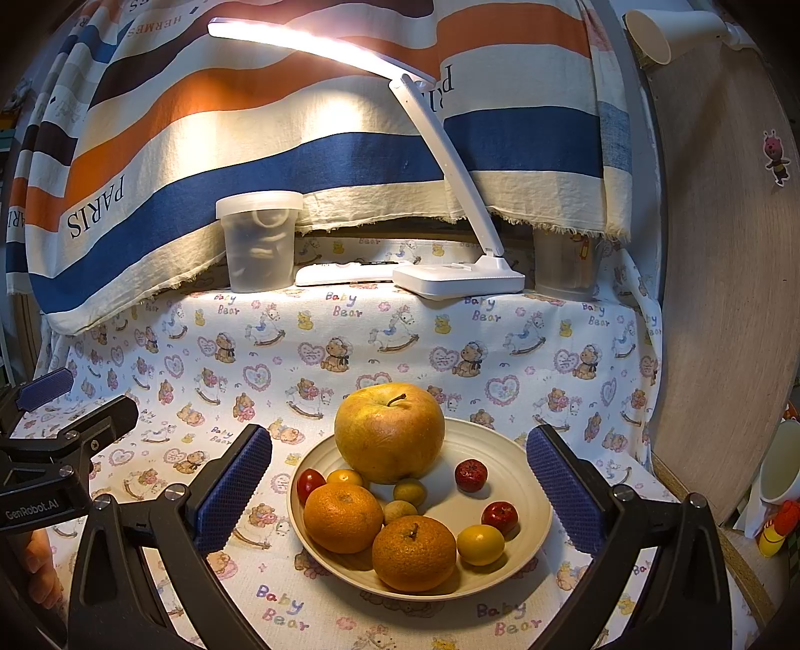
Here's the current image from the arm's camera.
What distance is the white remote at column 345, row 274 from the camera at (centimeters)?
33.4 centimeters

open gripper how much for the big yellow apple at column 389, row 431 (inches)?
3.3 inches

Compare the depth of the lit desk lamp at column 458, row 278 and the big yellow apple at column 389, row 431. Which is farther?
the lit desk lamp

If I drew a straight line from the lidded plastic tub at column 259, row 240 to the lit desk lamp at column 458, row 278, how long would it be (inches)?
8.2 inches

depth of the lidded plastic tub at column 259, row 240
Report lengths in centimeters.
28.9 centimeters

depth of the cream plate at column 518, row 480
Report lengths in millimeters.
225 millimeters

